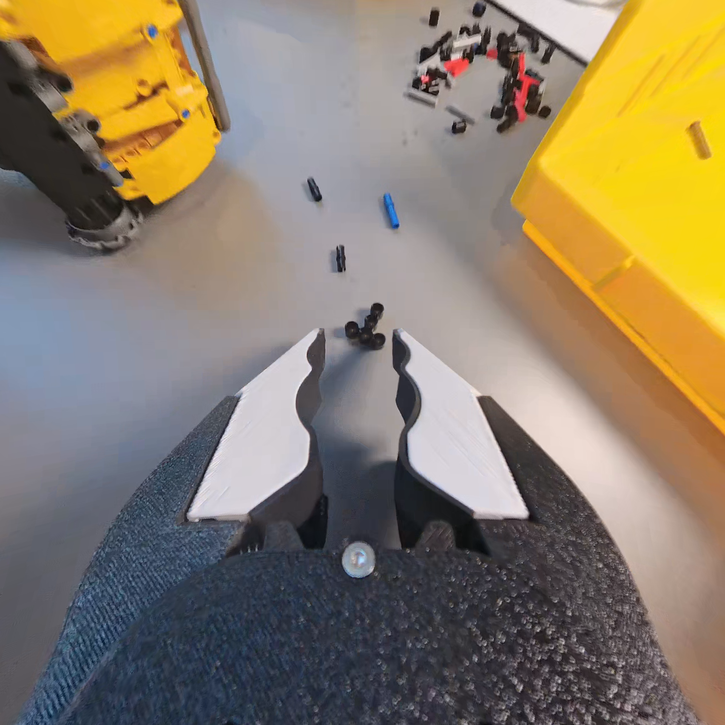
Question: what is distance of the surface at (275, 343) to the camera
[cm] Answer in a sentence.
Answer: In camera coordinates, the surface at (275, 343) has a depth of 16.9 centimeters.

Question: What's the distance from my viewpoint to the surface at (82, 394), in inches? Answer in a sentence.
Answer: The camera is separated from the surface at (82, 394) by 6.3 inches.

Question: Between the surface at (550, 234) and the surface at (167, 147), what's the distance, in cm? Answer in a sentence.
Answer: The surface at (550, 234) and the surface at (167, 147) are 20.2 centimeters apart.

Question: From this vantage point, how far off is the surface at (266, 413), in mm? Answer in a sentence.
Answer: The surface at (266, 413) is at a depth of 87 millimeters.

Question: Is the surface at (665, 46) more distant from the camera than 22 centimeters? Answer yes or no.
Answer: no

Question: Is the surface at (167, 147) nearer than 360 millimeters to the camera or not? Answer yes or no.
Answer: yes

